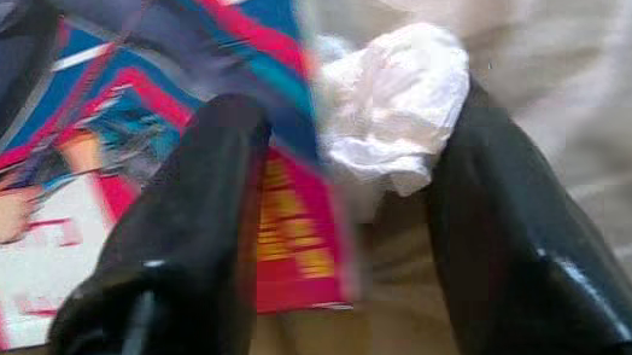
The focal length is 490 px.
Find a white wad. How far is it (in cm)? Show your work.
Position in the image: (393, 106)
Edge pixels: (324, 149), (469, 86)
Size in pixels = sqrt((469 - 324)^2 + (149 - 86)^2) = 158 px
Actual size ≈ 2.8 cm
Distance from the camera = focal length * actual size / size in pixels = 490 * 2.8 / 158 = 8.7 cm
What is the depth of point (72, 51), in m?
0.11
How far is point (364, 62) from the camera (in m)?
0.09
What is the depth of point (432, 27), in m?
0.09
